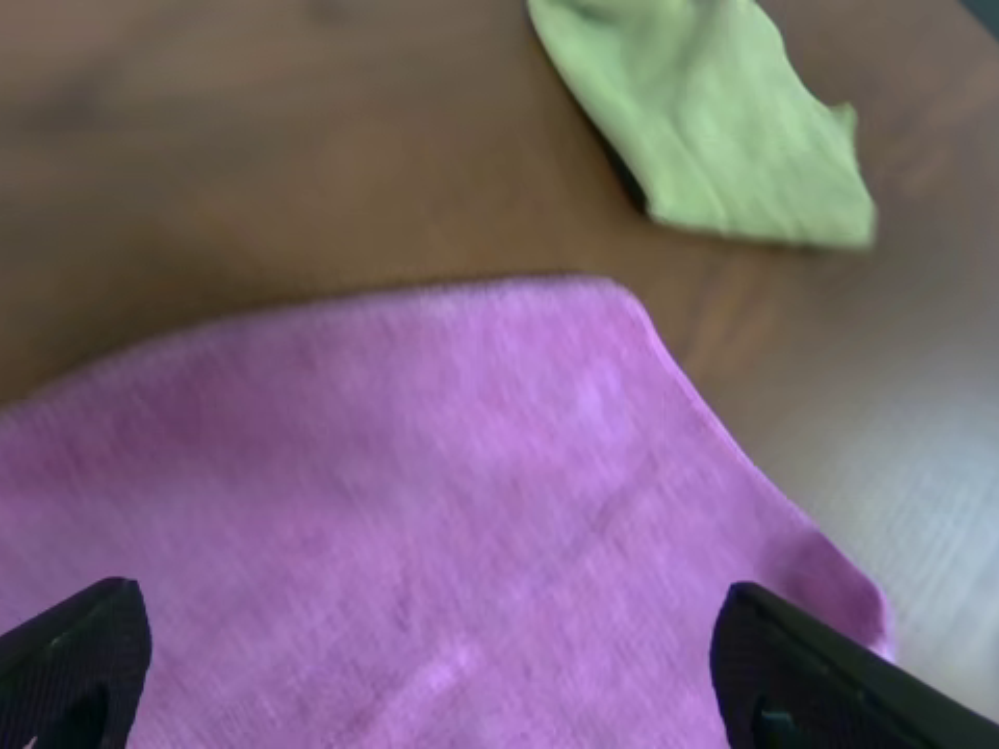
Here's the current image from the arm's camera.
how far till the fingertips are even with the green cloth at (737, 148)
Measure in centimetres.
about 29.7 cm
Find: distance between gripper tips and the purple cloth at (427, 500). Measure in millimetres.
about 162 mm
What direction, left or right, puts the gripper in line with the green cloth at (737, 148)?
right
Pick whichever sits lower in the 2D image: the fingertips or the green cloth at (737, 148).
the fingertips
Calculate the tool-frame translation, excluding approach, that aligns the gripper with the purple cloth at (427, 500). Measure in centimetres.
right 0.1 cm, then down 8.3 cm
